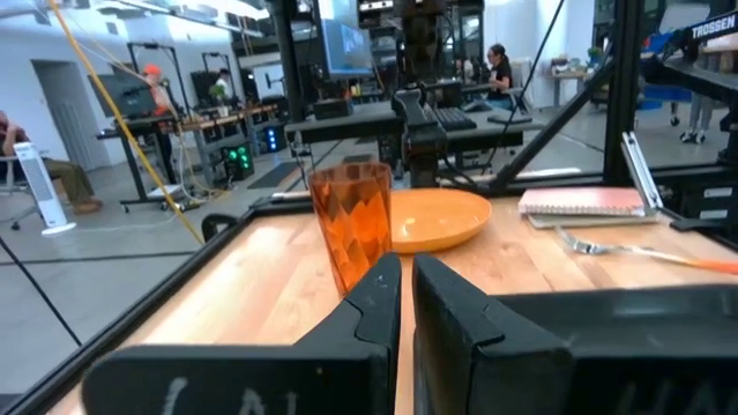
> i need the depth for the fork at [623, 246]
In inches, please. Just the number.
19.0
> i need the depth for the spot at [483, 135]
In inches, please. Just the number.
43.3
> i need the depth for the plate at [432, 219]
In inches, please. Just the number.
25.6
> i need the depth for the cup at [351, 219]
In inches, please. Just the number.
14.6
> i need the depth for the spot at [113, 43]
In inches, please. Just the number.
193.5
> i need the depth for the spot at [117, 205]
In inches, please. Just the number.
183.5
